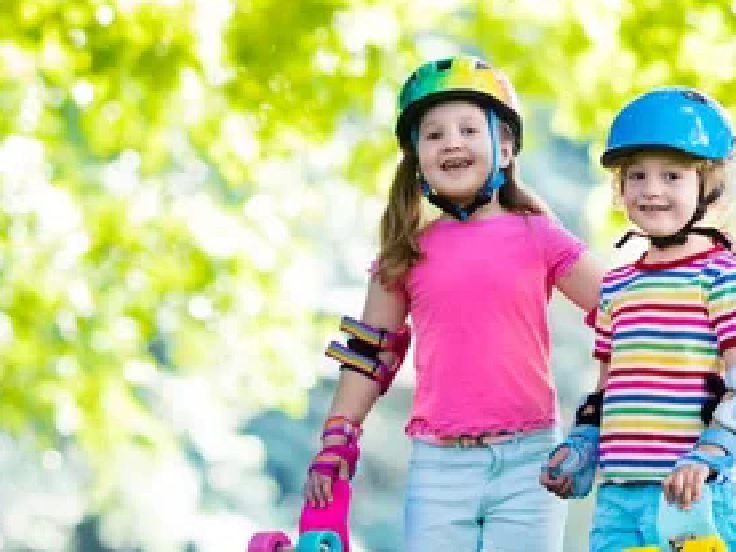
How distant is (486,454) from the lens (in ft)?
30.3

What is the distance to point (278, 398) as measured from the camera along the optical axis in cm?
2645

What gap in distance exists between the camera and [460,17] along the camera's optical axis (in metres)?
22.4

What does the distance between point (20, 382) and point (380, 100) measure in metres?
6.14

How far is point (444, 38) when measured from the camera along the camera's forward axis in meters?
22.6

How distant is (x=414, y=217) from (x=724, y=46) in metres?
9.04

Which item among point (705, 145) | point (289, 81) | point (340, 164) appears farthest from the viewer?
point (340, 164)

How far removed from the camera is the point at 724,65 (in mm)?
18541

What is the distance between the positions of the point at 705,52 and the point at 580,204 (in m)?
33.3

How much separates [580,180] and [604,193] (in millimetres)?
32657

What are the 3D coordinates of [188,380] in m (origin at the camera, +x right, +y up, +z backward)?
(-1.62, -0.94, -33.82)

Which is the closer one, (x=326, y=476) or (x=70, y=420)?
(x=326, y=476)

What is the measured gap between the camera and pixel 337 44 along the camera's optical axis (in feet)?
57.2

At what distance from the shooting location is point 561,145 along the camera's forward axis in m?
55.9

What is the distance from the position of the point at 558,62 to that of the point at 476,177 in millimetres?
10920

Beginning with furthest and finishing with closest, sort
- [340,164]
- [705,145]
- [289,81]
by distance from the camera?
[340,164] > [289,81] > [705,145]

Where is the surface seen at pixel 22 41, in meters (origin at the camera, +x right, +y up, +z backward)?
(-1.57, 1.07, -17.19)

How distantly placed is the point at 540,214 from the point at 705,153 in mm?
953

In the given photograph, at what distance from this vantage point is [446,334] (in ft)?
30.8

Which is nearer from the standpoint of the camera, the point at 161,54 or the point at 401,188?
the point at 401,188

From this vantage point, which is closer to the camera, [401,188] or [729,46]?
[401,188]

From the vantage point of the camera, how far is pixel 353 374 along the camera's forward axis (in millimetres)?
9809

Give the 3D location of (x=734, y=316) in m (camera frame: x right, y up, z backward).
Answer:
(0.84, -0.09, -8.58)
